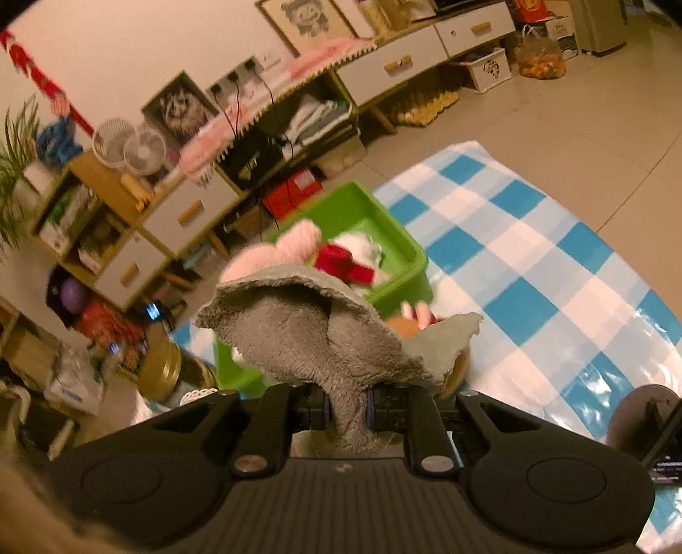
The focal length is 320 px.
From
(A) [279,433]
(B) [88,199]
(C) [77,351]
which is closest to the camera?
(A) [279,433]

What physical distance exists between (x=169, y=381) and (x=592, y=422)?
0.421 m

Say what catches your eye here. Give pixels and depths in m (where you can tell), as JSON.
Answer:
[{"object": "blue-and-white checked cloth", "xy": [533, 256], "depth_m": 0.287}, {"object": "gripped rag", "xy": [307, 337], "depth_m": 0.110}, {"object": "cabinets", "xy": [171, 222], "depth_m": 1.079}, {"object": "green bin", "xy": [375, 213]}]

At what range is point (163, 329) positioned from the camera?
1.217 metres

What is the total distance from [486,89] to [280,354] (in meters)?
1.518

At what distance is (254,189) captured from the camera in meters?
1.172

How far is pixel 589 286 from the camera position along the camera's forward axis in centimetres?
23.5

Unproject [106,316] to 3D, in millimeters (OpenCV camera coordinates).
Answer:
(-1172, 100, 1254)

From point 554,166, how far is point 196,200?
121.6 cm

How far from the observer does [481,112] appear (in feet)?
3.363

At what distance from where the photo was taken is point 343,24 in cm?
100.4

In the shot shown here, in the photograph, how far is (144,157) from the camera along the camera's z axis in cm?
97.7

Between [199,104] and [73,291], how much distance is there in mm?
1005

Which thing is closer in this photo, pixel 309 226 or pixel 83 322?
pixel 309 226

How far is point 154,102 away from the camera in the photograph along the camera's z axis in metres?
0.967

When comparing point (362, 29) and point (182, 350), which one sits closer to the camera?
point (182, 350)

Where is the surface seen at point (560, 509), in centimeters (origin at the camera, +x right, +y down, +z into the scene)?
(3.7, 3.6, 3.5)

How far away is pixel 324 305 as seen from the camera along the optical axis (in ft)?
0.371
